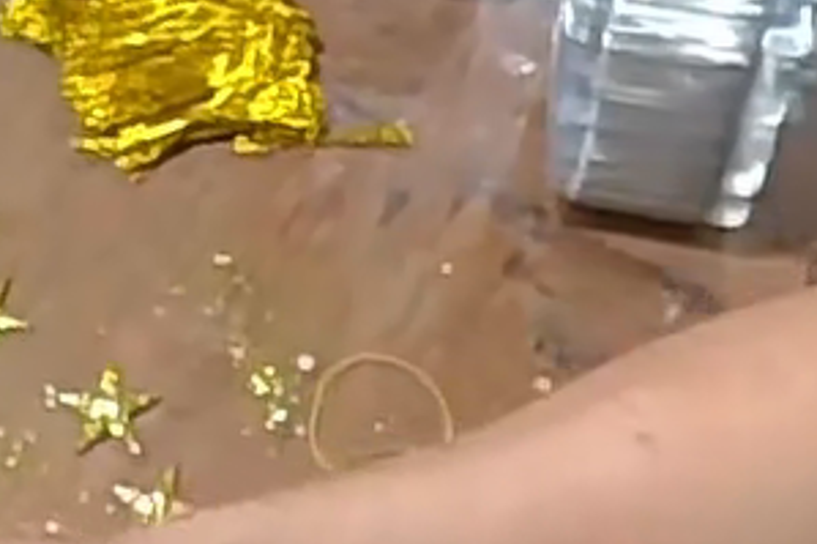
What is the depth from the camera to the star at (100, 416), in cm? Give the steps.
Edge pixels: (45, 403), (156, 403)
Actual size parallel to the image plane ≈ 4.1 cm
Size in pixels = 156 - 45 = 111 px
Focal length ≈ 1620 px
Depth = focal length × actual size / size in pixels = 1620 × 4.1 / 111 = 59.8 cm
